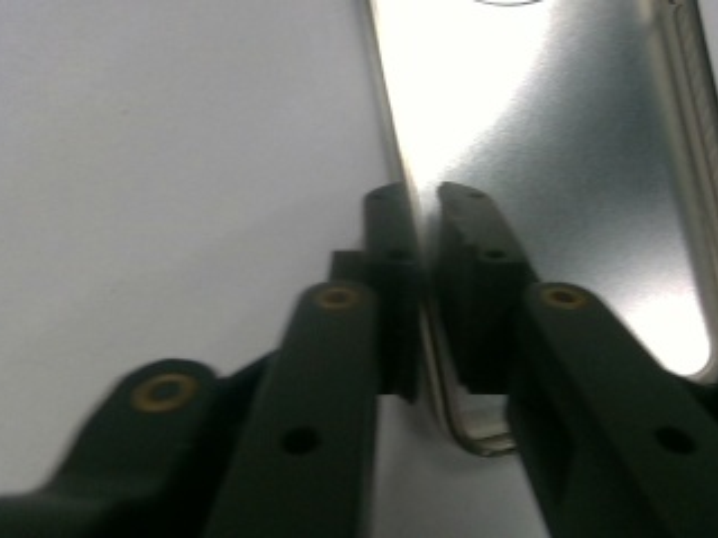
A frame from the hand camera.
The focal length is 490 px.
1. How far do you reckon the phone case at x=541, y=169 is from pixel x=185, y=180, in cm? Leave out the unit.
8.1
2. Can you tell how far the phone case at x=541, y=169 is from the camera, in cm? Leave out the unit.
11.4
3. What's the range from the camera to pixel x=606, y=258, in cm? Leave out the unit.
11.2
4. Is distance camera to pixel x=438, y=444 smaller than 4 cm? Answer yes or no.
No
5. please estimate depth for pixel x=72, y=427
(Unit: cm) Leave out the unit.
10.0
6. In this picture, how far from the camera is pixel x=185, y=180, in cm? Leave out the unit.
10.7
